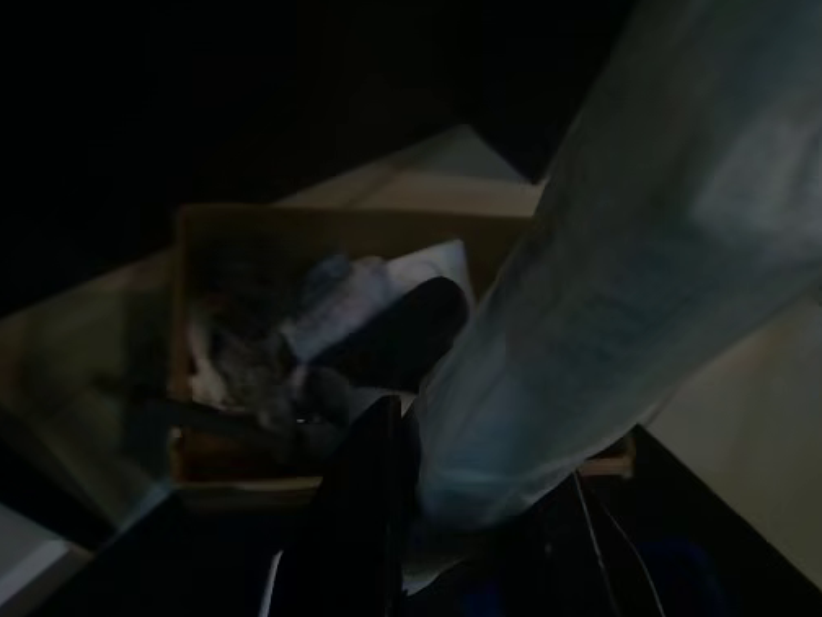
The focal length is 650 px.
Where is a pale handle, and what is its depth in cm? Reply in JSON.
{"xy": [664, 244], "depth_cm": 5.1}
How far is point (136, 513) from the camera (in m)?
0.57
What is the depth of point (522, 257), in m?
0.06
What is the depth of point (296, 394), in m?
0.54
